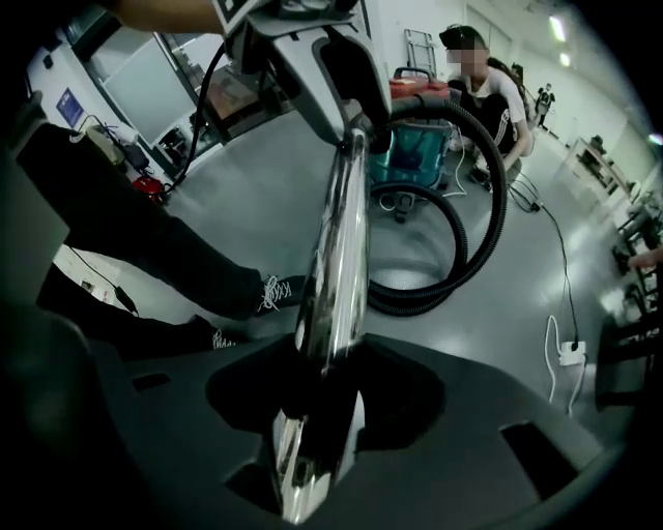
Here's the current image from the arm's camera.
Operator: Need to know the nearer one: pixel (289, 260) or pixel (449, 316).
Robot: Pixel (449, 316).
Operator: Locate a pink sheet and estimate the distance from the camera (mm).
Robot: Pink sheet not found.
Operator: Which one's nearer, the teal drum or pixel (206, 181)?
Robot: The teal drum.
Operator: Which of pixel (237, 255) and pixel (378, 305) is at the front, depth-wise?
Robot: Pixel (378, 305).
